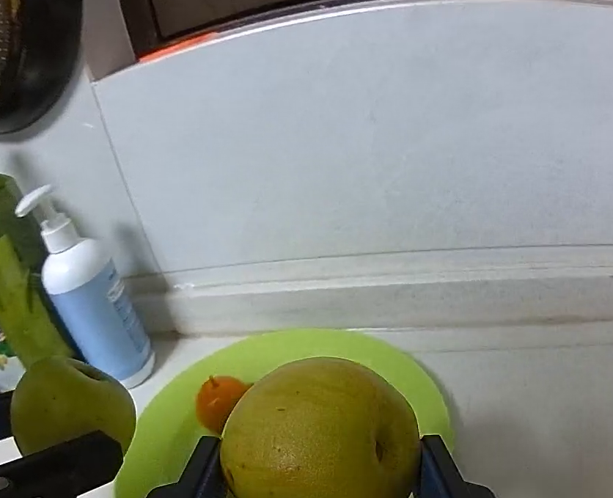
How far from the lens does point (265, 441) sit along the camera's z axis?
0.10 metres

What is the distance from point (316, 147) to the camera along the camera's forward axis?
325 mm

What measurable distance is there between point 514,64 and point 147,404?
15.03 inches

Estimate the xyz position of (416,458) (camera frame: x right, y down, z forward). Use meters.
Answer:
(0.028, 0.051, 0.101)

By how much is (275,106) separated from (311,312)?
0.561 ft

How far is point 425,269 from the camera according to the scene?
1.146 ft

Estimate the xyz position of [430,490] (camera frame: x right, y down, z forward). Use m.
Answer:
(0.029, 0.054, 0.090)

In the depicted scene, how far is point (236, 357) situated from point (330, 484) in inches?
10.58

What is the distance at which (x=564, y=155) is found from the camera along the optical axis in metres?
0.28

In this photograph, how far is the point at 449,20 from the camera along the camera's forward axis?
26.0cm

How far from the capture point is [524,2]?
240 mm

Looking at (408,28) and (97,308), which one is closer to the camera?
(408,28)

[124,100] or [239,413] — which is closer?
[239,413]

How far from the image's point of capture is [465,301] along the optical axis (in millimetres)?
342

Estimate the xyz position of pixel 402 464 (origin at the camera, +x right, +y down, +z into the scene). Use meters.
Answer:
(0.023, 0.051, 0.097)

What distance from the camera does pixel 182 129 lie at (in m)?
0.34

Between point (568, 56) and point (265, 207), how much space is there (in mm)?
254

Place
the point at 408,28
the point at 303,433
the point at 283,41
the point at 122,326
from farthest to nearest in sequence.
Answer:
the point at 122,326 > the point at 283,41 > the point at 408,28 > the point at 303,433

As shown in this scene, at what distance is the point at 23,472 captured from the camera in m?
0.10

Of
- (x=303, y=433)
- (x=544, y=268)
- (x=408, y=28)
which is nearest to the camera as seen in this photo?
(x=303, y=433)

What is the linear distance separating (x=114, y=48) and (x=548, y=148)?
0.36m

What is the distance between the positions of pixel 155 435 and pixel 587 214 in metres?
0.36
